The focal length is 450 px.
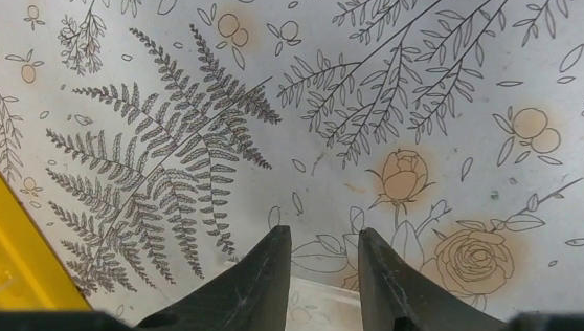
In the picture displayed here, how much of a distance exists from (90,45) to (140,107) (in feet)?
0.11

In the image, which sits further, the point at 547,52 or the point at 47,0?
the point at 47,0

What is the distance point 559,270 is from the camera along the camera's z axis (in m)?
0.14

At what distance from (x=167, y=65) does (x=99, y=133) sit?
0.165 ft

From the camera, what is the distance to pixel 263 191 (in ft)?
0.60

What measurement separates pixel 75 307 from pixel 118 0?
154mm

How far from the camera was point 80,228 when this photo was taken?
230 millimetres

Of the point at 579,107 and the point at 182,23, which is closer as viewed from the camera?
the point at 579,107

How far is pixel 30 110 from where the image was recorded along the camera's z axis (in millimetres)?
220

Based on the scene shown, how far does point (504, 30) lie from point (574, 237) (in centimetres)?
7.1

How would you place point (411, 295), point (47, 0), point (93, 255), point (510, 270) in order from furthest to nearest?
point (93, 255), point (47, 0), point (510, 270), point (411, 295)

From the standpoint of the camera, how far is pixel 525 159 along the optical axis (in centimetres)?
14.1

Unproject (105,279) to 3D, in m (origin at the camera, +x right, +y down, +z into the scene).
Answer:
(-0.094, 0.057, 0.233)

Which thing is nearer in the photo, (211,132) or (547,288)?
(547,288)

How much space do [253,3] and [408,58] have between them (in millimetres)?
58

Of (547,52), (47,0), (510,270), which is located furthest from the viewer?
(47,0)

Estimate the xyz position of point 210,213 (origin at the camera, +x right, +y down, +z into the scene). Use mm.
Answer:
(-34, 20, 196)

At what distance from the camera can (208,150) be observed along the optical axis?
18.7 cm

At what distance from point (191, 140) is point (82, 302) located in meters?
0.12

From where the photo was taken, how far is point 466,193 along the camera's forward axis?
0.15 metres

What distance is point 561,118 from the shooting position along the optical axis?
13.3cm

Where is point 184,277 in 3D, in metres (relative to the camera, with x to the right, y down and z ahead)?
(-0.049, 0.052, 0.212)

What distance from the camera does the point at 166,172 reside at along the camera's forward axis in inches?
7.84
